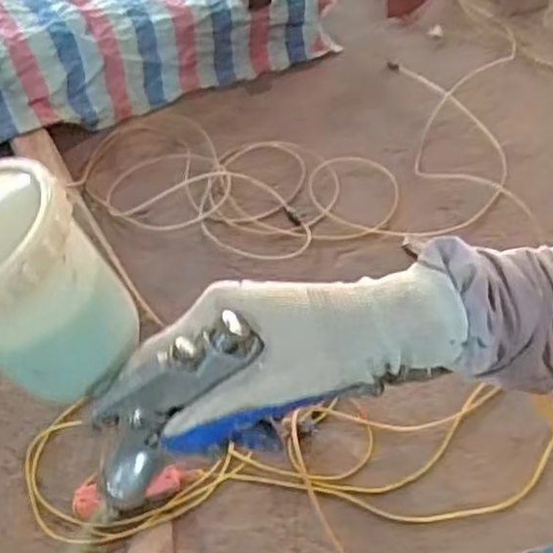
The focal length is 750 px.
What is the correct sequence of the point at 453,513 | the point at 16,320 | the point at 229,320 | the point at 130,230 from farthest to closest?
the point at 130,230 → the point at 453,513 → the point at 229,320 → the point at 16,320

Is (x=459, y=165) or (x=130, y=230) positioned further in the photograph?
(x=459, y=165)

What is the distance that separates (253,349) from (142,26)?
7.296ft

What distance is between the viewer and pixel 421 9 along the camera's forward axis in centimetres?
272.4

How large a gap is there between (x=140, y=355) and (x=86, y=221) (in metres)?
1.680

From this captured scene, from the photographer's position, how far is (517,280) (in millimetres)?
376

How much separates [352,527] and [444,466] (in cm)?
22.6

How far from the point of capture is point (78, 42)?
2.245m

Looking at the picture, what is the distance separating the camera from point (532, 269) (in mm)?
384

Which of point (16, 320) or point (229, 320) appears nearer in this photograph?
point (16, 320)

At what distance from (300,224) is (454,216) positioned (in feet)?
1.382

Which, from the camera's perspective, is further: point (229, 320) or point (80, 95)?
point (80, 95)

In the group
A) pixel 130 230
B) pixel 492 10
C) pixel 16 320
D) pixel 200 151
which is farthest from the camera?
pixel 492 10

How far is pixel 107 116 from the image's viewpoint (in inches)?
90.23

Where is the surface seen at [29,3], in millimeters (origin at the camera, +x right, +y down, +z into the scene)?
(-816, -903, 2434)

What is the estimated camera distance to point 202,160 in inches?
86.05

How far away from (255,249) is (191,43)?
83.4cm

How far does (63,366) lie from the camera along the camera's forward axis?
361 mm

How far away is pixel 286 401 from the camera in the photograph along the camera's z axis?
351 mm

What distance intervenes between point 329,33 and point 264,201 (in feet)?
2.893

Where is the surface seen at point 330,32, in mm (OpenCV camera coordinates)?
(184, -846, 2642)

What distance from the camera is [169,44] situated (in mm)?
2380

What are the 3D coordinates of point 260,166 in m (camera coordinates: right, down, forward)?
(-0.049, -0.315, 2.151)
